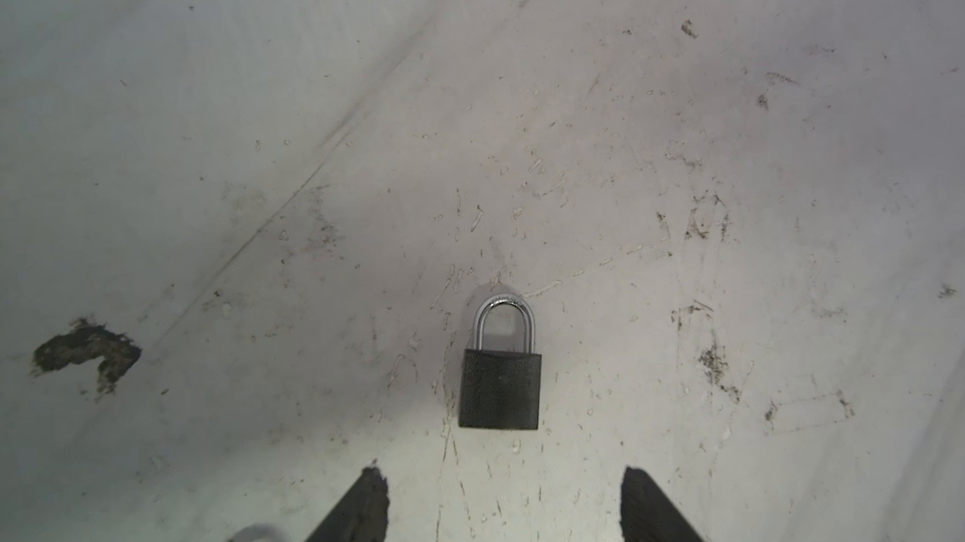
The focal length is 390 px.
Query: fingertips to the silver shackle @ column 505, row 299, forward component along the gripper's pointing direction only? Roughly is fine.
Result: 8cm
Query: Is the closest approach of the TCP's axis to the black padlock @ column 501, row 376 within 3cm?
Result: yes
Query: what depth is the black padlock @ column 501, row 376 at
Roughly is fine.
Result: 16cm
